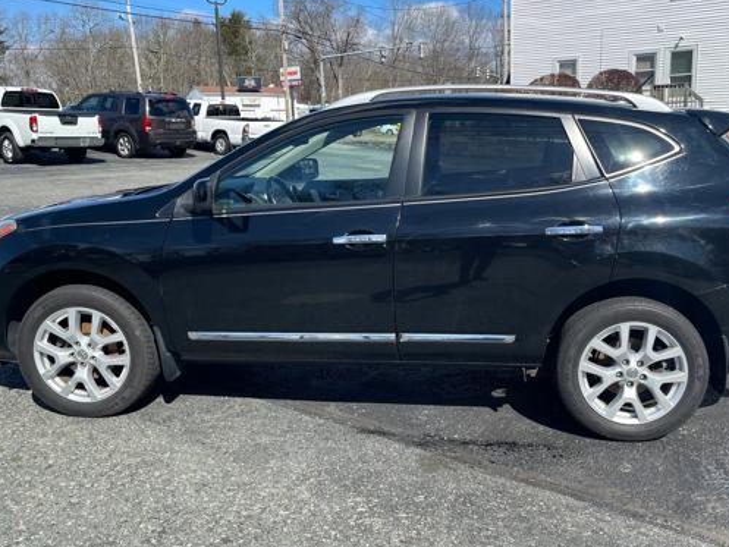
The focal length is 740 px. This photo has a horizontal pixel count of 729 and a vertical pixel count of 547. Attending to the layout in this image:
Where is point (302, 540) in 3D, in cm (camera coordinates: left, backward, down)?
(24, -291, 105)

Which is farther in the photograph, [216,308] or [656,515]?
[216,308]

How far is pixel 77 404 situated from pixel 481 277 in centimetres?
231

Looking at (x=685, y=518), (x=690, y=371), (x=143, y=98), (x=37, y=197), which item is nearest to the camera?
(x=685, y=518)

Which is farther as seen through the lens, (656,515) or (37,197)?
(37,197)

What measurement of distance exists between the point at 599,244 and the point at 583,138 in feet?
1.83

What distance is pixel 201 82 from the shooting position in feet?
258

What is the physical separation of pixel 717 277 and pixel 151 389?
3.09 metres

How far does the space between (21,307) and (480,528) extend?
2.84 m

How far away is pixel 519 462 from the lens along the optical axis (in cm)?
349

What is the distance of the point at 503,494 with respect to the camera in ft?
10.5

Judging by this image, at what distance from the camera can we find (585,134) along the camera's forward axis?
365 cm

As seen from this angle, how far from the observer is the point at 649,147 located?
3602mm

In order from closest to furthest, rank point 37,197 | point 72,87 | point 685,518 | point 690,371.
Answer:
point 685,518 < point 690,371 < point 37,197 < point 72,87

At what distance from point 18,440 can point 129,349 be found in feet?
2.30

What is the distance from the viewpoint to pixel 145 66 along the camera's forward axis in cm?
7386

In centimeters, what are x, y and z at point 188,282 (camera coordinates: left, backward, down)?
(92, -390, 5)

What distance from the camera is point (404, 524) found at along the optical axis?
2997 mm

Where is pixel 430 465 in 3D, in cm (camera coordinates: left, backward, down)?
(-32, -349, 91)

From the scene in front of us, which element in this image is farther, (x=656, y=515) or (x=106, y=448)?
(x=106, y=448)

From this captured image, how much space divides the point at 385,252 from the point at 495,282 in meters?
0.56

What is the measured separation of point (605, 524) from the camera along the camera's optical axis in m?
2.96

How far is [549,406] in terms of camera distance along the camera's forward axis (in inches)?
163
